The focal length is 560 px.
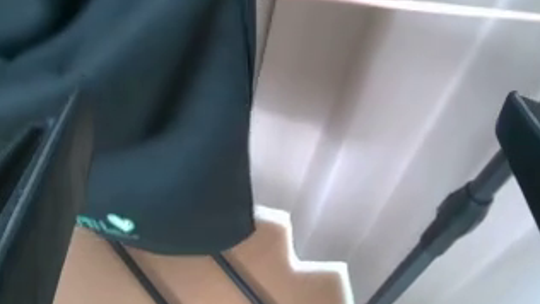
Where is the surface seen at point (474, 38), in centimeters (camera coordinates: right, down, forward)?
(27.1, -15.1, 73.4)

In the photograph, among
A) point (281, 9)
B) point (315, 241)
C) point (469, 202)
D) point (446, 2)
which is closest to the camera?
point (469, 202)

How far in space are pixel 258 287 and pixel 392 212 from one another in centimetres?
39.7

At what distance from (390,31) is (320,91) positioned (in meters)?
0.262

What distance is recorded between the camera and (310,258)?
131.1cm

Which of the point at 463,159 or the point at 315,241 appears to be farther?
the point at 315,241

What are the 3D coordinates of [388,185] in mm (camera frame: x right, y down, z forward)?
(221, 62, 1035)

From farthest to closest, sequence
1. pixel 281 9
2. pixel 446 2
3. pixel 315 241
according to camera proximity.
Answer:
pixel 315 241 > pixel 281 9 > pixel 446 2

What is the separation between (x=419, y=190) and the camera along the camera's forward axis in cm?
95.7

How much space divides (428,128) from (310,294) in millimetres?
573

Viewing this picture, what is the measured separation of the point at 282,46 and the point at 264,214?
540 millimetres

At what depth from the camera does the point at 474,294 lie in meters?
1.009

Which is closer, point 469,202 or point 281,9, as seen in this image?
point 469,202

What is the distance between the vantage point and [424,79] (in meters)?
0.812

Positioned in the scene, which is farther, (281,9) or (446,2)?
(281,9)

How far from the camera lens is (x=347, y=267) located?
4.271 feet

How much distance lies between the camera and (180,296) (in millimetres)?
1239

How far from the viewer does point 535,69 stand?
0.646m

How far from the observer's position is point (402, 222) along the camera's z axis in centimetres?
102.9

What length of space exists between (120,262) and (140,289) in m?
0.081

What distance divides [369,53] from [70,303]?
2.736 feet

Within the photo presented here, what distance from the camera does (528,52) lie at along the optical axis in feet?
2.136

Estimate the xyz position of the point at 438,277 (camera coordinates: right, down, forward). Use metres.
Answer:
(0.313, 0.234, 1.038)
